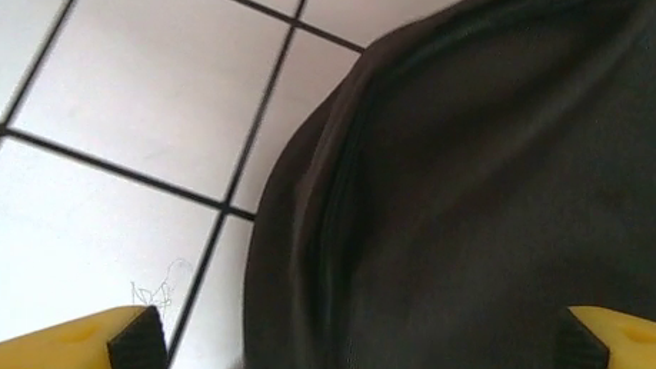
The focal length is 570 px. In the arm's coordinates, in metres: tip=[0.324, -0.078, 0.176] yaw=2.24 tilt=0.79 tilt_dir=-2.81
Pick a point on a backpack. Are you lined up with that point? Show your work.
Backpack: pixel (586, 135)
Where the gripper would land if lowered vertically: (232, 304)
Error right in the picture ~ 0.177 m
Error up in the picture ~ 0.085 m
Picture right, in the arm's axes = (cos(yaw), sin(yaw)) = (cos(2.24), sin(2.24)) = (-0.620, 0.784)
Picture up, in the arm's axes = (-sin(yaw), cos(yaw)) = (-0.784, -0.620)
Move = error right * picture right + error up * picture up = 0.177 * (-0.620, 0.784) + 0.085 * (-0.784, -0.620) = (-0.176, 0.086) m
Goal = tip + move = (0.324, -0.078) + (-0.176, 0.086) = (0.148, 0.008) m
Length of the move = sqrt((-0.176)**2 + 0.086**2) = 0.196 m
Lined up (within 0.02 m)? 0.196 >= 0.02, so no
